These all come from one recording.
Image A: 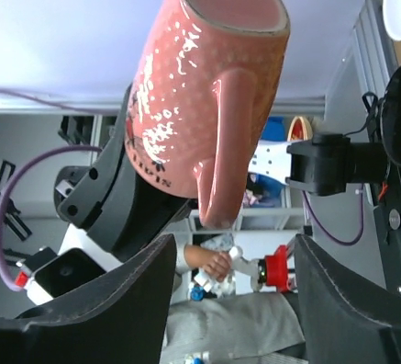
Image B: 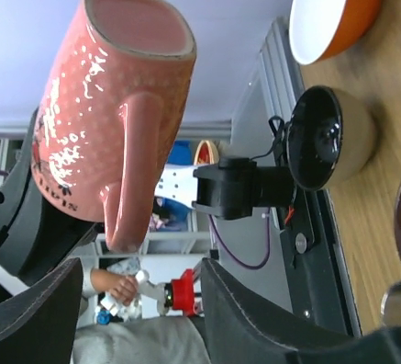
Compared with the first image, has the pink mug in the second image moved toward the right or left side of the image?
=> Left.
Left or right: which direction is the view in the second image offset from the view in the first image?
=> Right.
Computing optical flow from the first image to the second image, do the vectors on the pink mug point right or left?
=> Left.
